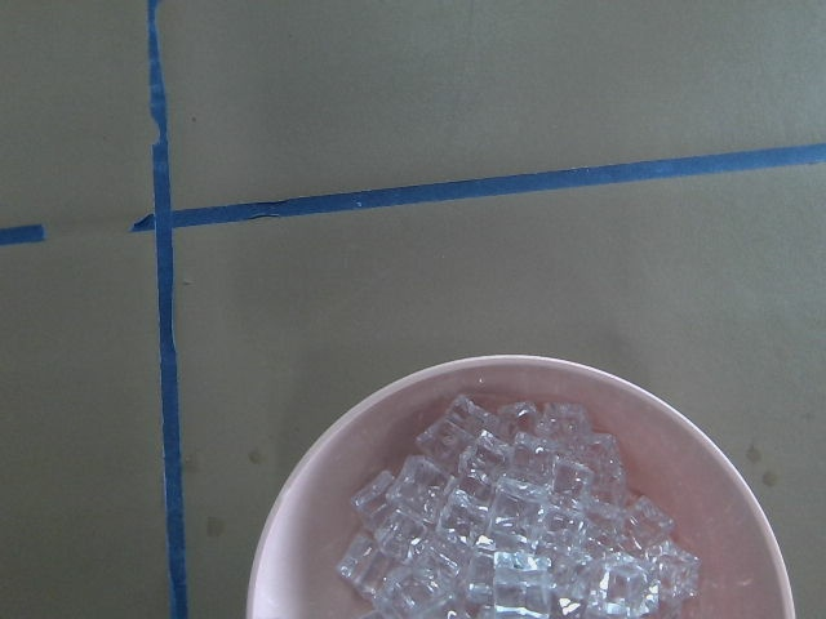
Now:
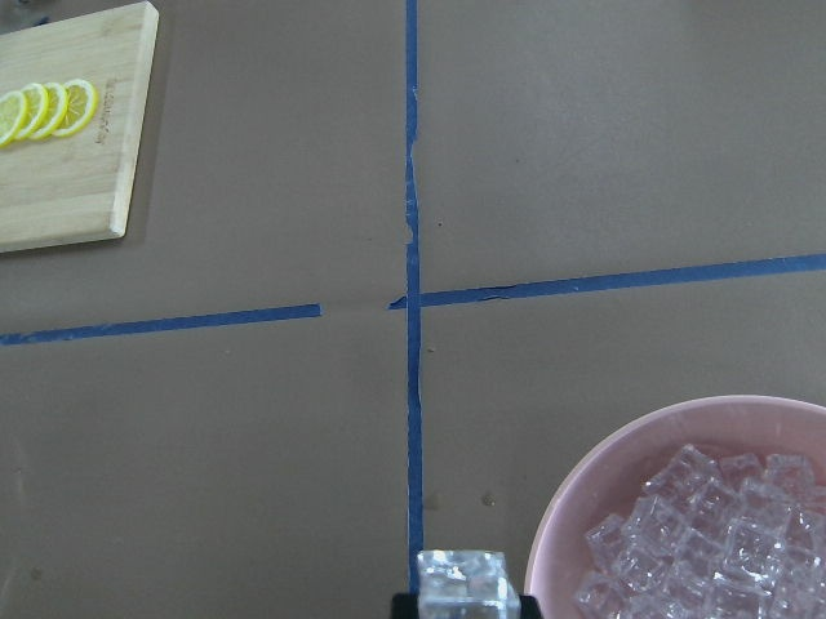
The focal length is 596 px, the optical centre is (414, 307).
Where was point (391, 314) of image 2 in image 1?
[136, 237]
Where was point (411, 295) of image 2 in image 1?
[159, 213]
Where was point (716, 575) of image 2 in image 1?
[480, 540]
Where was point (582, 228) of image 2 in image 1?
[367, 128]
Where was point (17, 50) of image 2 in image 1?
out of view
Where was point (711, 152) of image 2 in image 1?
[518, 34]
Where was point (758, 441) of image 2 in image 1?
[531, 392]
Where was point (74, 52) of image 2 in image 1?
out of view
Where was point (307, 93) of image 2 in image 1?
out of view
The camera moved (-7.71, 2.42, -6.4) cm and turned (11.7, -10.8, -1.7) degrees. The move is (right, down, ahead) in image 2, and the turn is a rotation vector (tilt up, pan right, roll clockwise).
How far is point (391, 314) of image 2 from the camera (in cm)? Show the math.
In image 1: (136, 237)
Lens distortion: small
Corrected for the turn = (136, 237) rotated by (-11.7, 10.8, 1.7) degrees = (264, 354)
Parallax in x = 264 - 391 = -127 px
Pixels from centre = 264 - 414 = -150 px
Depth = (focal length * move right - pixels from centre * move ahead) / parallax = (596 * (-7.71) - (-150) * (-6.4)) / (-127) = (-4595.16 - 960) / (-127) = -5555.16 / (-127) = 43.7 cm
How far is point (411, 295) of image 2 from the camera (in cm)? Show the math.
In image 1: (159, 213)
Lens distortion: small
Corrected for the turn = (159, 213) rotated by (-11.7, 10.8, 1.7) degrees = (287, 332)
Parallax in x = 287 - 411 = -124 px
Pixels from centre = 287 - 414 = -127 px
Depth = (focal length * move right - pixels from centre * move ahead) / parallax = (596 * (-7.71) - (-127) * (-6.4)) / (-124) = (-4595.16 - 812.8) / (-124) = -5407.96 / (-124) = 43.6 cm
